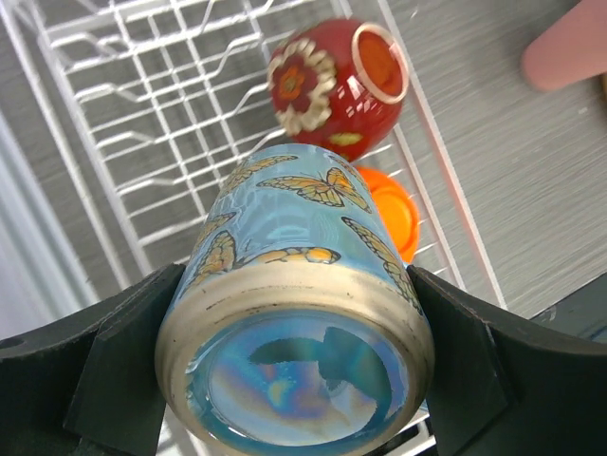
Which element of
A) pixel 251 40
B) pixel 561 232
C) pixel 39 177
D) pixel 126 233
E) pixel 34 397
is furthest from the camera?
pixel 561 232

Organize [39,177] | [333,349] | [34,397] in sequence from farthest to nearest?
[39,177], [333,349], [34,397]

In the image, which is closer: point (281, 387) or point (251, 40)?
point (281, 387)

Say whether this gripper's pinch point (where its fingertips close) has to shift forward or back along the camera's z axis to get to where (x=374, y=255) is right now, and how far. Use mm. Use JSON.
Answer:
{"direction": "back", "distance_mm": 36}

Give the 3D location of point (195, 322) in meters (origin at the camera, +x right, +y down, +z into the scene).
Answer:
(-0.029, 0.024, 0.098)

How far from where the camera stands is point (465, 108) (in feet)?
1.390

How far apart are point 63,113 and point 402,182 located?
1.108ft

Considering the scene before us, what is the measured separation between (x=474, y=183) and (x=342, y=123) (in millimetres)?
229

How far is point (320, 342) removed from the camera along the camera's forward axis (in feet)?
0.333

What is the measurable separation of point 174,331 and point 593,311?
0.523m

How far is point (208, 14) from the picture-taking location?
13.76 inches

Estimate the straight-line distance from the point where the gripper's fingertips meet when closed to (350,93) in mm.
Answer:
161

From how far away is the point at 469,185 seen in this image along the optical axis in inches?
16.63

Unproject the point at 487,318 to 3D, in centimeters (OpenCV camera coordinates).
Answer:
(4.5, 2.2, 9.2)

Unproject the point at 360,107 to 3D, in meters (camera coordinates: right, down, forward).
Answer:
(0.040, -0.086, 0.264)

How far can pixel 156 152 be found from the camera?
13.04 inches

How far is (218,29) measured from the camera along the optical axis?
356 mm

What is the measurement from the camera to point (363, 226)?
12.7 cm

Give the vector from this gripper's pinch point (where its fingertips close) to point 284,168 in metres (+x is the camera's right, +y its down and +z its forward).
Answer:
(-0.005, -0.044, 0.008)

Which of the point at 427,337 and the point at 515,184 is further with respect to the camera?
the point at 515,184

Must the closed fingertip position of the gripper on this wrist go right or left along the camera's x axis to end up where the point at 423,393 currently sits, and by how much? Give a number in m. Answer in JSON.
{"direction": "right", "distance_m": 0.039}

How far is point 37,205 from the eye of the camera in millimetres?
342

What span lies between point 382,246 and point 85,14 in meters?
0.360

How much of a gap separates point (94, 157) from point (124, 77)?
7.8 centimetres

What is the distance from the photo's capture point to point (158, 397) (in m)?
0.124

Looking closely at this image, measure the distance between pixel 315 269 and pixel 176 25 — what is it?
13.23 inches

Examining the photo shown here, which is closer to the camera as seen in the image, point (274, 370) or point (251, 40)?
point (274, 370)
